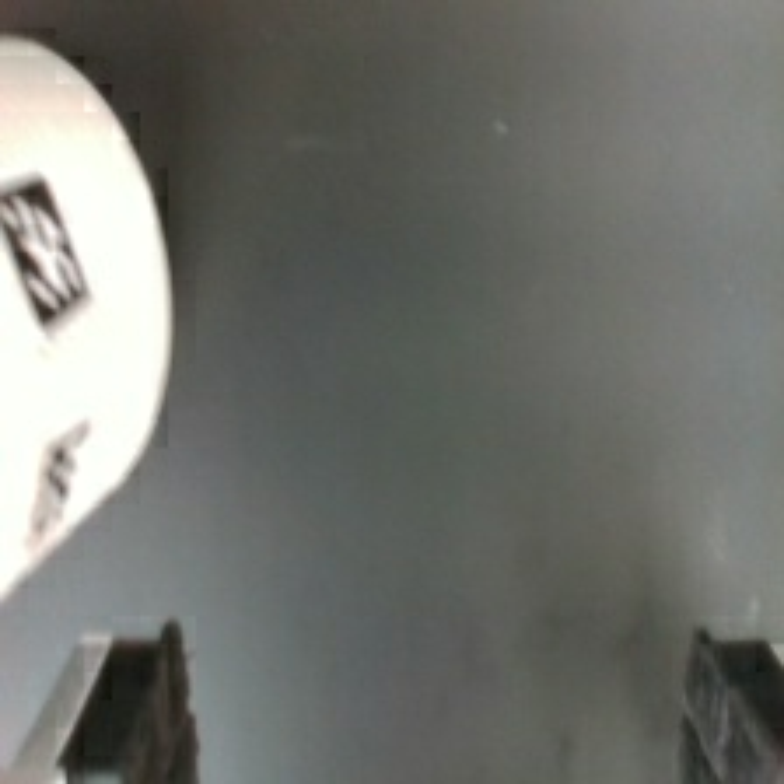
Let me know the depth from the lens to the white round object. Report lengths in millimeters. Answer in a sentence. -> Its depth is about 147 millimeters.
